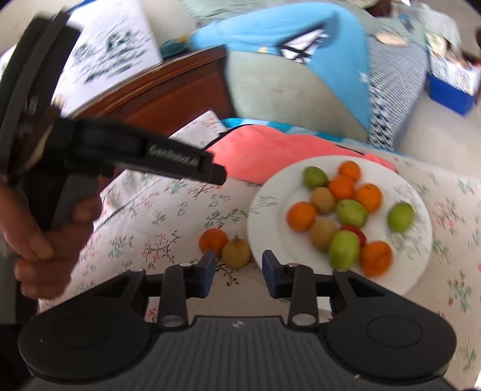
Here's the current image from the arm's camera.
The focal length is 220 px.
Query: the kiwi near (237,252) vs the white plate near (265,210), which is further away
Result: white plate
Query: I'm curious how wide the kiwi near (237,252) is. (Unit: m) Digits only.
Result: 0.029
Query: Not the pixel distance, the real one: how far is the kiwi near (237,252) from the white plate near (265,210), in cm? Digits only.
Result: 6.1
